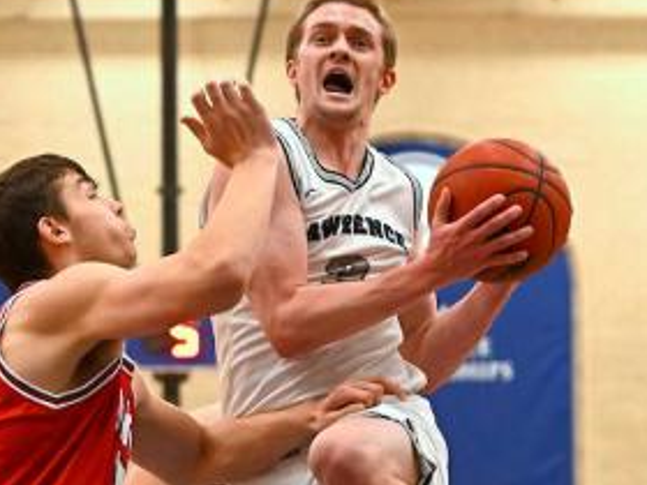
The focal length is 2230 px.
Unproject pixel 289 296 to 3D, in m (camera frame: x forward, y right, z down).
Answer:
(5.54, -0.08, 0.13)

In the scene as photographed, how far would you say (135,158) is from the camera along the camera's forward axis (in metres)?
13.9

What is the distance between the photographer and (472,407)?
1373 cm

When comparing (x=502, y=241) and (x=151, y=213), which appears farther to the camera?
(x=151, y=213)

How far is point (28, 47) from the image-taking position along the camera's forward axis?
14087 millimetres

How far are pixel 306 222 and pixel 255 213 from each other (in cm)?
50

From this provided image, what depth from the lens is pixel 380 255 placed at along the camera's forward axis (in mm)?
5766

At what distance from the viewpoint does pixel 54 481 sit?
5.17m

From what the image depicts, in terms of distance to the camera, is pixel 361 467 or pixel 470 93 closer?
pixel 361 467

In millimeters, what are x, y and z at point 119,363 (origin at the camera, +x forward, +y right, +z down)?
(5288, -486, 288)

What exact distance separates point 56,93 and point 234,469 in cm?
852

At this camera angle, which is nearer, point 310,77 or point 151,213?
point 310,77

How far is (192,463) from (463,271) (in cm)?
95

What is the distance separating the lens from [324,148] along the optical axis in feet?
19.2

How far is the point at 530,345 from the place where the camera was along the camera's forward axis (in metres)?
13.8

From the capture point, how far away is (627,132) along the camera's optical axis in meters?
14.1

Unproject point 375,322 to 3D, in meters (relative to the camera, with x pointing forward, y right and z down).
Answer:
(5.50, 0.13, 0.20)

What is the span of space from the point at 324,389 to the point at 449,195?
64 centimetres

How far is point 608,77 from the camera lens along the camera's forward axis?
14180 millimetres

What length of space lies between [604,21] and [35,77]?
3611 millimetres

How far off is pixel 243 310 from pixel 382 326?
372mm
